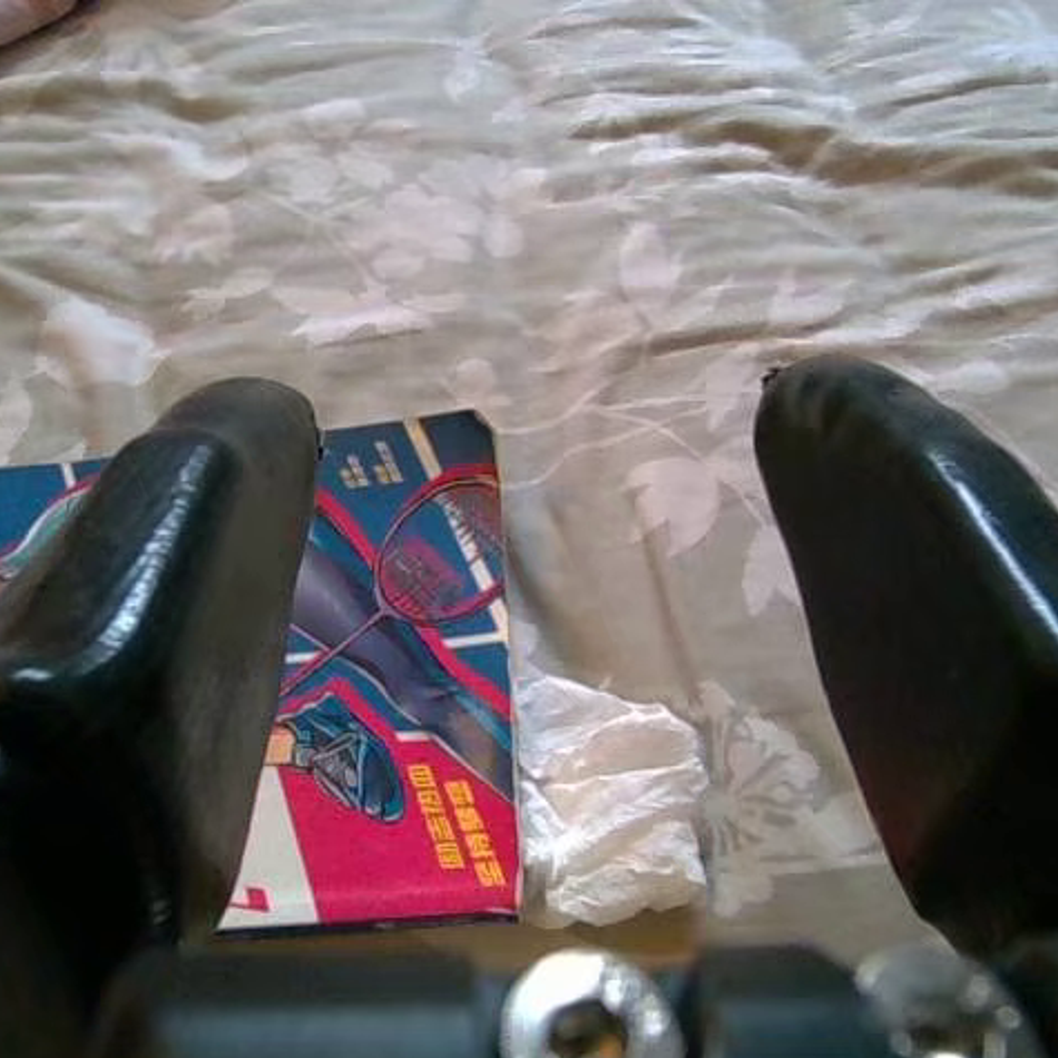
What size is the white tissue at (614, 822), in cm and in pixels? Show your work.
True size ≈ 5.5 cm
Edge pixels: (609, 693), (618, 918)
Size in the image = √((618 − 609)² + (918 − 693)²) = 225 px
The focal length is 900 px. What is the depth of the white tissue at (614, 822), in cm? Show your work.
Depth = focal length × true size / size in the image = 900 × 5.5 / 225 = 22.0 cm
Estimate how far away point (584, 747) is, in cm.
23.0
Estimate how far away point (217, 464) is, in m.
0.069
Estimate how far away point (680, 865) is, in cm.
21.5
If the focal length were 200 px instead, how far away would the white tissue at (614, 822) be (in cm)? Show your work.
Depth = focal length × true size / size in the image = 200 × 5.5 / 225 = 4.9 cm
